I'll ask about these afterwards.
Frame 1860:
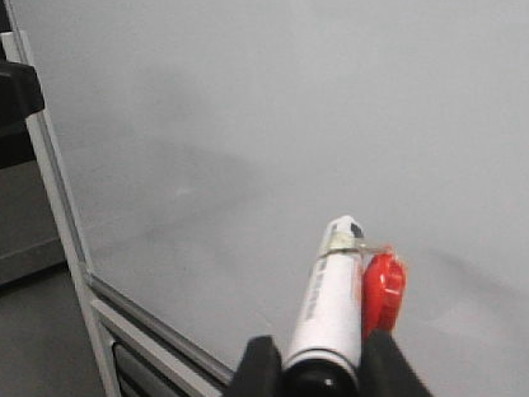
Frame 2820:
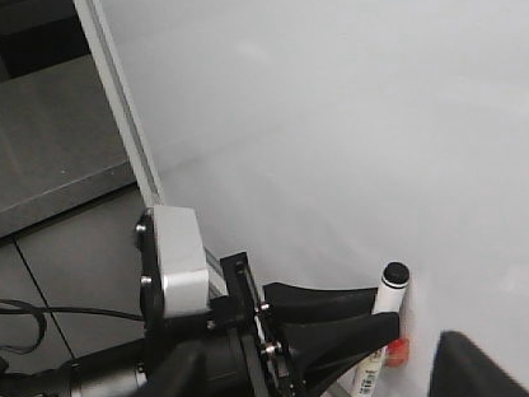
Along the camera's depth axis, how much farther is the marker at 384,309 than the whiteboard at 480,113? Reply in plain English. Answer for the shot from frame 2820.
Something like 9.2 cm.
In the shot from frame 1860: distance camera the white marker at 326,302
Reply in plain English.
12.2 cm or so.
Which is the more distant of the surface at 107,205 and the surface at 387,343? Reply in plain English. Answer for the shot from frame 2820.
I think the surface at 107,205.
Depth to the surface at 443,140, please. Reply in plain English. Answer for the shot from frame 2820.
28.4 cm, roughly.
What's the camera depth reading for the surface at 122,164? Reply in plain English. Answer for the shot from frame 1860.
62.2 cm, roughly.
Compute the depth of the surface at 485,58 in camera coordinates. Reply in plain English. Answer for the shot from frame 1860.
25.2 cm.
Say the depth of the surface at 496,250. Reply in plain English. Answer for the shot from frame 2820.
28.1 cm, roughly.
